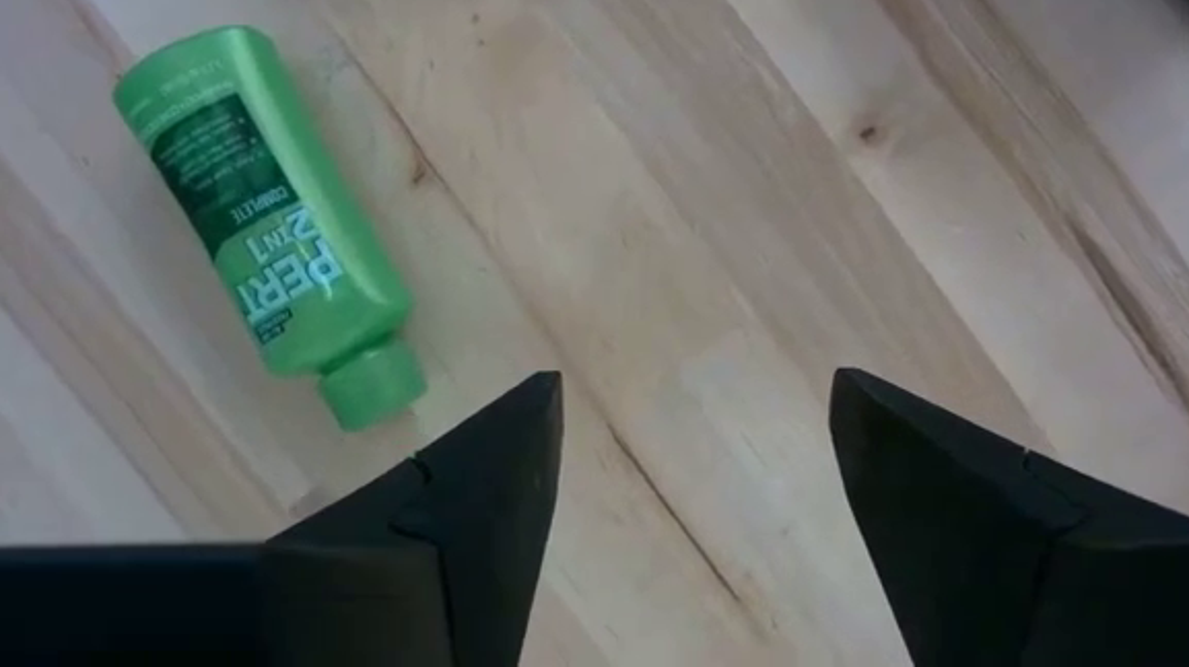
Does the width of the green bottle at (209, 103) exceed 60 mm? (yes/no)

no

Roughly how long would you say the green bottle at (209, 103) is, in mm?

I'd put the green bottle at (209, 103) at 96 mm.

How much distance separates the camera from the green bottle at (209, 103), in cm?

14.9 cm from the camera.

